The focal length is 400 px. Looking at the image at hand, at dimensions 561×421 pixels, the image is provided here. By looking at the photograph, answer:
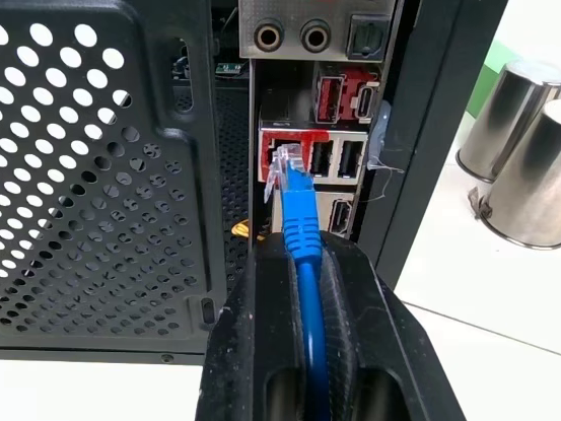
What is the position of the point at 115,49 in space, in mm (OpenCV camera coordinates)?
(-44, -43, 104)

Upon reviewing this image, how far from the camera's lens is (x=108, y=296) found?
0.561 feet

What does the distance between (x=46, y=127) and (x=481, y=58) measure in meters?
0.126

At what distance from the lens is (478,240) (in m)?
0.303

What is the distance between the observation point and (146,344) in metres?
0.197

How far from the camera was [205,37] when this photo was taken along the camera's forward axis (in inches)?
4.20

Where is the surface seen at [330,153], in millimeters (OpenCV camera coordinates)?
(16, -18, 129)

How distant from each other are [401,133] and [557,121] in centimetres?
20.4

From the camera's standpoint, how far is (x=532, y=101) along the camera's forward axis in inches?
12.58

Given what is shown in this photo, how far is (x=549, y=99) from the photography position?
317mm

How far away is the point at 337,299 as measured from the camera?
66 mm

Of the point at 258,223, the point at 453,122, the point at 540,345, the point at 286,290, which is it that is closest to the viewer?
the point at 286,290

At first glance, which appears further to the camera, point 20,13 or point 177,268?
point 177,268

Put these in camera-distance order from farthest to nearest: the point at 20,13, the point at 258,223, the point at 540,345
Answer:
the point at 540,345
the point at 258,223
the point at 20,13

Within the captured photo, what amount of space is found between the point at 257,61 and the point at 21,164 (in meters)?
0.083

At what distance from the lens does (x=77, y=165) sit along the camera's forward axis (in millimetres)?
126

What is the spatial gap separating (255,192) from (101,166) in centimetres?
5.2

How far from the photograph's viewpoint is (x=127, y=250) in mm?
153

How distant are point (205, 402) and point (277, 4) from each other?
0.296 ft

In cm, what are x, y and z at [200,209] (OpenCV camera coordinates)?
(-2.9, 0.0, 14.3)

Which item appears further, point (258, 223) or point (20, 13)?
point (258, 223)

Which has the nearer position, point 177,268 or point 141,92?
point 141,92

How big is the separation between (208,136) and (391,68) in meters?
0.057
